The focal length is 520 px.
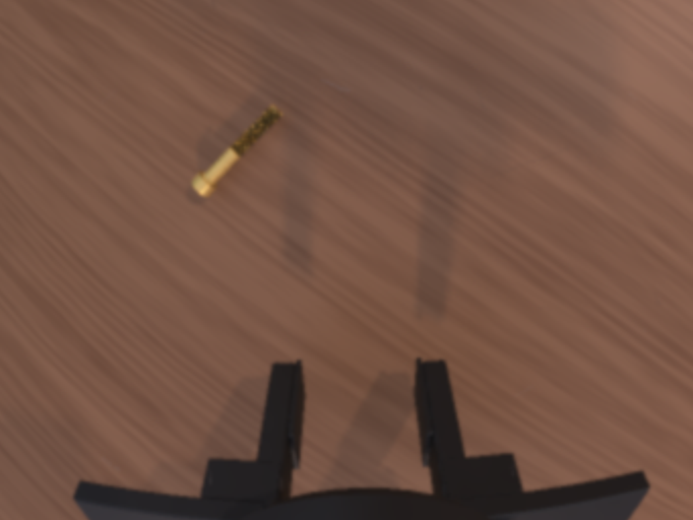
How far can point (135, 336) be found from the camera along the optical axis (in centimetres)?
18.0

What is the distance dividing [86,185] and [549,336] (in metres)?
0.169

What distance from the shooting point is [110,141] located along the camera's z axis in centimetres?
17.1

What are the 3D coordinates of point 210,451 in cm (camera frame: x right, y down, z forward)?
(-5.1, 7.2, 18.1)

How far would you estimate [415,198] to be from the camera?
6.04 inches

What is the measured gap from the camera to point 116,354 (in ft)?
0.601

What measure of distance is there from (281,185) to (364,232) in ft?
0.099

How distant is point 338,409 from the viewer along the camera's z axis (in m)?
0.168

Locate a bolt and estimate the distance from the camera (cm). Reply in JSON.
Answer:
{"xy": [234, 153], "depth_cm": 15.6}

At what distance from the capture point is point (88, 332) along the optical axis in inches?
7.27

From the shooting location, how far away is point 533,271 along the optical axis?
0.150 meters

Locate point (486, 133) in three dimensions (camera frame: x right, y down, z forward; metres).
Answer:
(0.042, -0.037, 0.146)

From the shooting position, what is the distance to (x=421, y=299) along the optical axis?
0.517 feet
